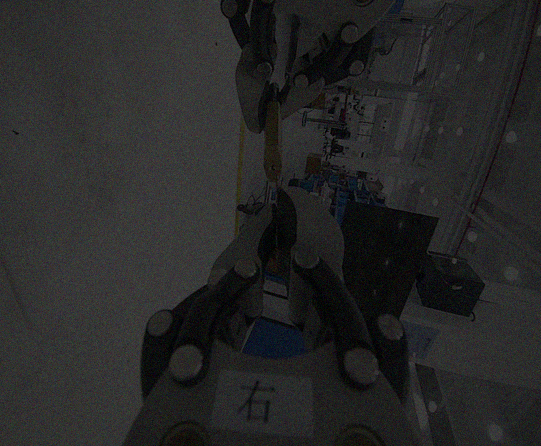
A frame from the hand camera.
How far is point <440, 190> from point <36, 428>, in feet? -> 22.7
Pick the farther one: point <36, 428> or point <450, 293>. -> point <450, 293>
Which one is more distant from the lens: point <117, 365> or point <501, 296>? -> point <501, 296>
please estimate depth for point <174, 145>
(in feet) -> 1.0
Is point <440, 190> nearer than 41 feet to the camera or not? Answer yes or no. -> yes
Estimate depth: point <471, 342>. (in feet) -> 8.1
